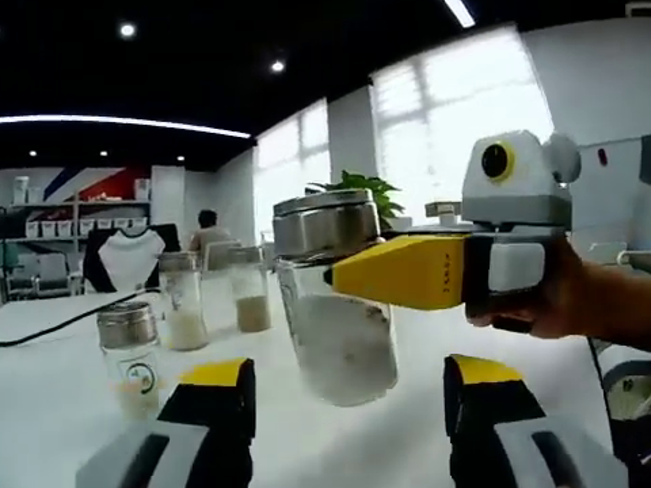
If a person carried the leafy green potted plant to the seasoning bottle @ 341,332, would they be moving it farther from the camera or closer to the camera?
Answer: closer
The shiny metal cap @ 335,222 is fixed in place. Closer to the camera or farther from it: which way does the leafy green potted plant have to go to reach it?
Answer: closer
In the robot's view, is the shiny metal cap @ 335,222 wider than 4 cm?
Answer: No
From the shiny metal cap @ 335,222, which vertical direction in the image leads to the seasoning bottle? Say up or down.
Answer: down
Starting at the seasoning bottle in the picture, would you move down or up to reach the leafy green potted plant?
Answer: up
